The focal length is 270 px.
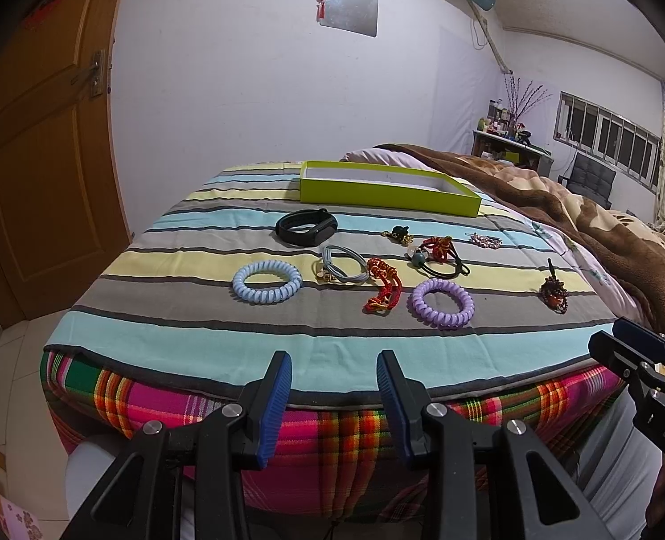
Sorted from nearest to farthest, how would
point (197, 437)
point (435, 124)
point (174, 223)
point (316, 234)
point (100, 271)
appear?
1. point (197, 437)
2. point (316, 234)
3. point (174, 223)
4. point (100, 271)
5. point (435, 124)

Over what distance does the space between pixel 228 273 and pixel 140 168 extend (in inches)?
49.34

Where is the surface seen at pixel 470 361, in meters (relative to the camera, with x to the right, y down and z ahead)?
(0.089, 0.058, 0.154)

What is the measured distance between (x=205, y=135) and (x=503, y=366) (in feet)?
4.64

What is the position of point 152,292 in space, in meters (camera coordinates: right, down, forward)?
(-0.149, 0.017, 0.191)

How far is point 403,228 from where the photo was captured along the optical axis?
0.29 metres

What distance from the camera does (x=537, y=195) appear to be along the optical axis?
2.204 ft

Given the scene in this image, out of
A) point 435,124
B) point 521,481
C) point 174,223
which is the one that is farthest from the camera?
point 435,124

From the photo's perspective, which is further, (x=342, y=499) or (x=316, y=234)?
(x=316, y=234)

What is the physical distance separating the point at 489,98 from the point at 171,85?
2694mm

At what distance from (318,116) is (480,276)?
4.722 feet

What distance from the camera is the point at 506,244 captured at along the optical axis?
31.8 cm

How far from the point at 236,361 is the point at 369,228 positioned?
220mm

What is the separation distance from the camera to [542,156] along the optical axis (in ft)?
5.64

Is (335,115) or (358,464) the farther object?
(335,115)

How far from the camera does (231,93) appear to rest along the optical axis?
1.07m

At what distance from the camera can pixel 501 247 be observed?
1.019 ft

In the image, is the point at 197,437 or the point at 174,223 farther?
the point at 174,223

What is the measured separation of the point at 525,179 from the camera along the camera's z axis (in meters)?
0.80

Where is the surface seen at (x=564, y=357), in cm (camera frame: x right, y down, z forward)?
(18.4, 6.6, 15.0)

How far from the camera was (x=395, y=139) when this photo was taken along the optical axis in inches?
67.65

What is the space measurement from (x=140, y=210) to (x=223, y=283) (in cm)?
129.2

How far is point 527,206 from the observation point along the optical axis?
68.2cm
